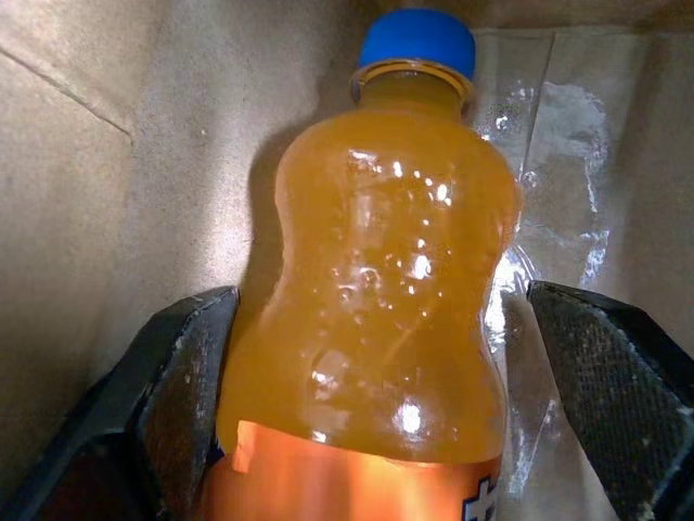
Query: Camera distance of pixel (207, 470) in inches? Round it.
Result: 3 inches
Query: Is pixel (595, 197) set back farther from the camera than pixel (338, 433)?
Result: Yep
Query: Work out how far the bottle at (378, 314) is from pixel (258, 410). Answer in inches. Round it.
Result: 1 inch
Query: Who is nearer to the camera, pixel (449, 283) or pixel (575, 440)?
Result: Pixel (449, 283)
Query: How far away does the bottle at (378, 314) sit from the point where this was shot in inches? Round it.
Result: 3 inches
